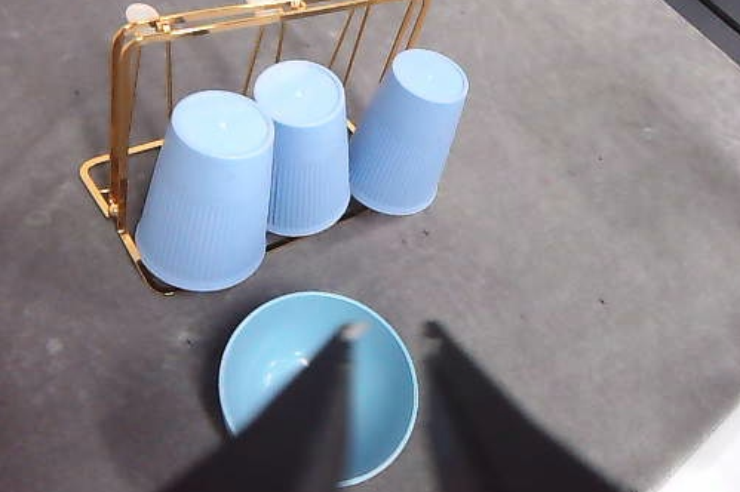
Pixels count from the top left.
### Is the cup at column 202, row 227 located on the left relative to the gripper in this image?
Yes

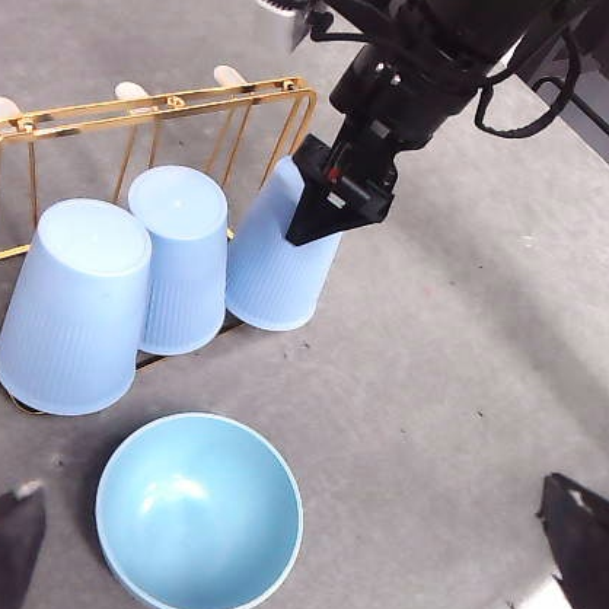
### Is the bowl at column 198, row 497 located on the left relative to the gripper in this image?
Yes

